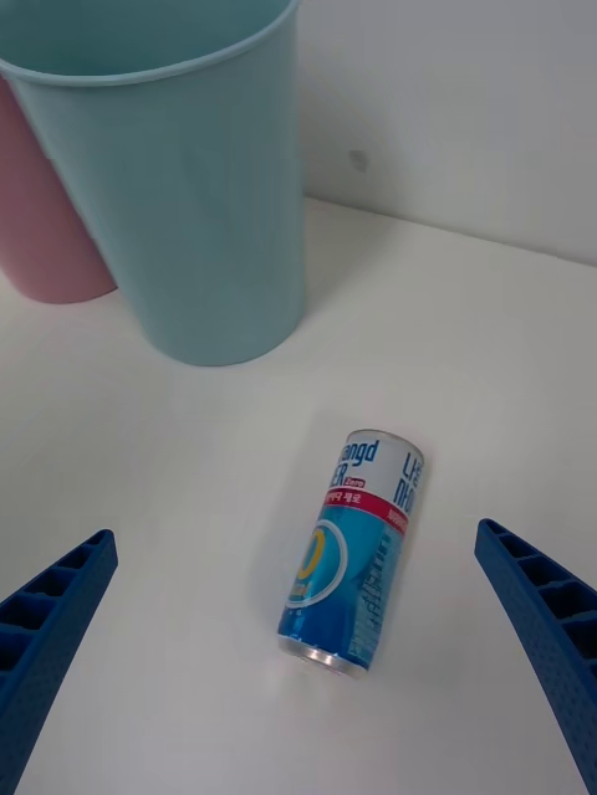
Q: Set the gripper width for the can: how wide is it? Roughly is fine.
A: It's about 5 centimetres across.
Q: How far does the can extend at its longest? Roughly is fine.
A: Somewhere around 14 centimetres.
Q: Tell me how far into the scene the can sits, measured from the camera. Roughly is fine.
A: 27 centimetres, roughly.
